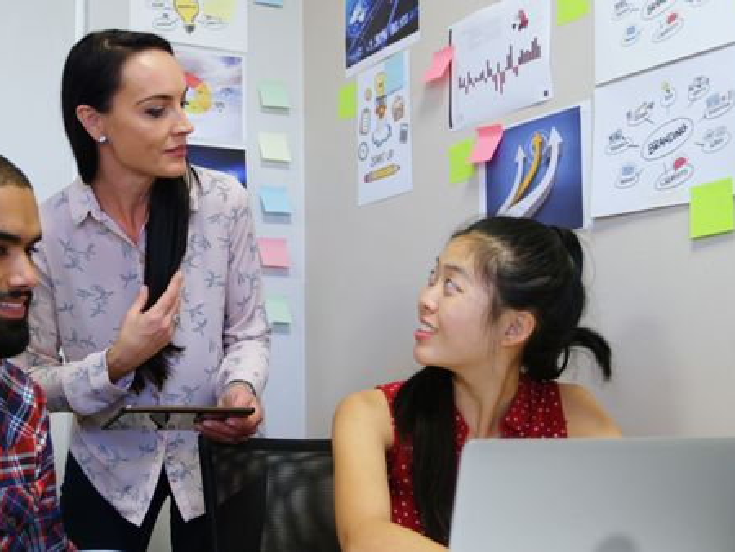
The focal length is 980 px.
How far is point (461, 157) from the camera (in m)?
1.878
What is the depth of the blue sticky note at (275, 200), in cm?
242.4
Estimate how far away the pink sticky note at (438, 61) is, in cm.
192.8
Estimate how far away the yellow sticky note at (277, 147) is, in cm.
243.0
